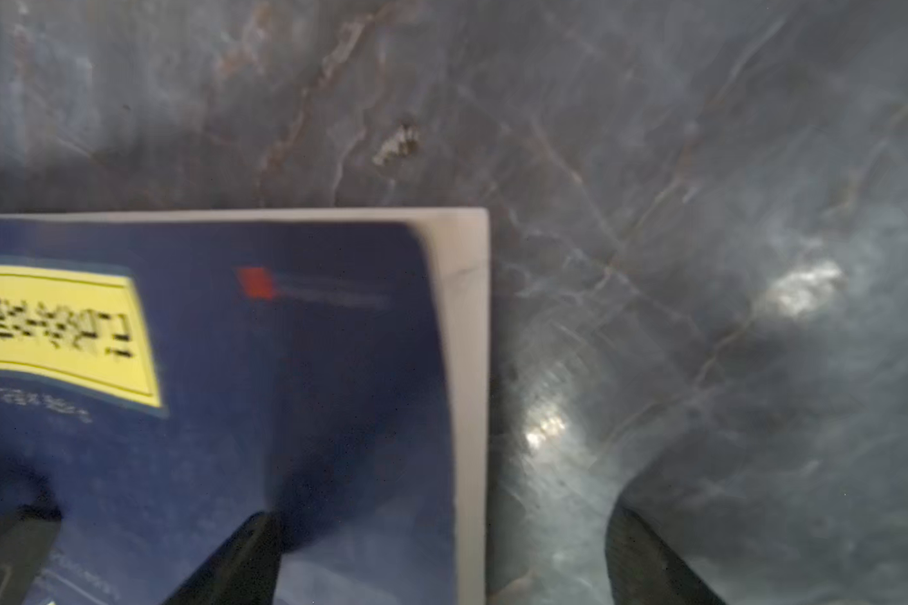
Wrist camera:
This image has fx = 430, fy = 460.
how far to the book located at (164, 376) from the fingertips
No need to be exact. Something like 0.07 metres.
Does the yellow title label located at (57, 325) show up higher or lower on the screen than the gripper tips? In the picture, the yellow title label located at (57, 325) appears higher than the gripper tips.
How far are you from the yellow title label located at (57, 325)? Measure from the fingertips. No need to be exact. 0.11 metres from the fingertips.
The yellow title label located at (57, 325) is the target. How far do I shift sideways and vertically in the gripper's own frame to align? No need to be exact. You'd move 0.10 metres to the left and 0.03 metres up.
